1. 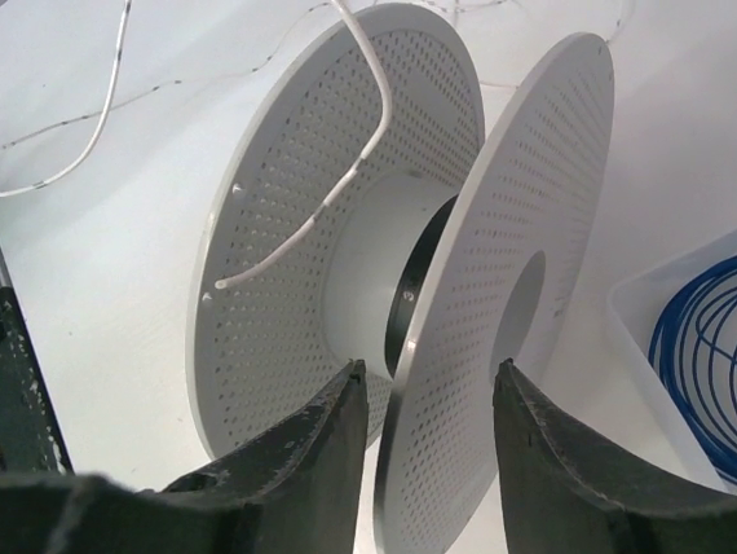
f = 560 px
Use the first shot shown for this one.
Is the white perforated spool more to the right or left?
right
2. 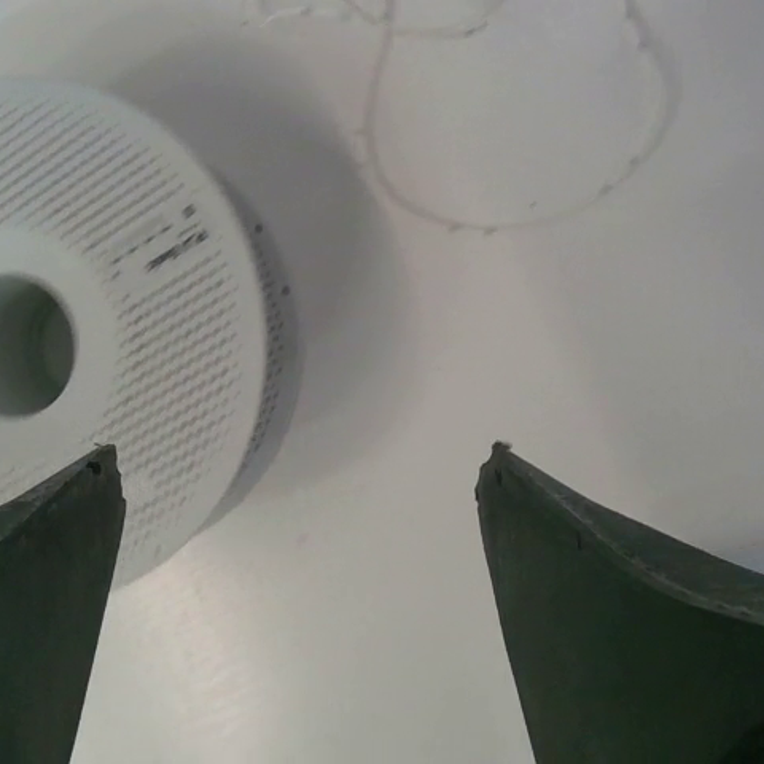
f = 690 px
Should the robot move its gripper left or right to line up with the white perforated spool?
left
